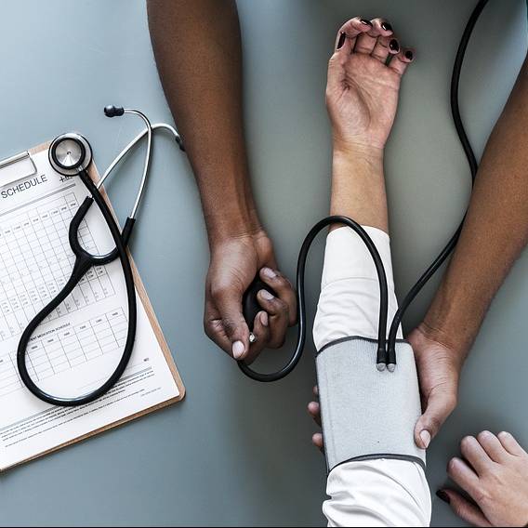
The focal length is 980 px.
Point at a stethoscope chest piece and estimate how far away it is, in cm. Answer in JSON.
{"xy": [70, 153], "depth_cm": 105.4}
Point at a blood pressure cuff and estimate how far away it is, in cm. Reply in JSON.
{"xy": [367, 402], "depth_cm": 92.4}
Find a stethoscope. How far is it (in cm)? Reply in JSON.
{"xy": [78, 165], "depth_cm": 104.1}
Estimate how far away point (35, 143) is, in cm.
105.9
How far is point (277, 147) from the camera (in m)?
1.05
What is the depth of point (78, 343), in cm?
105.8
